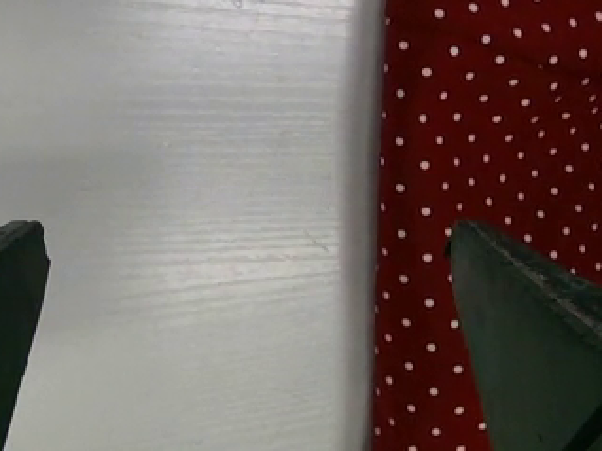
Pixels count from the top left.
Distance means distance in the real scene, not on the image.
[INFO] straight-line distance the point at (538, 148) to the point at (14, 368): 22.8 cm
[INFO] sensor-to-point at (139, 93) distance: 24.1 cm
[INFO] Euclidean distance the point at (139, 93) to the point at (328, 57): 7.0 cm
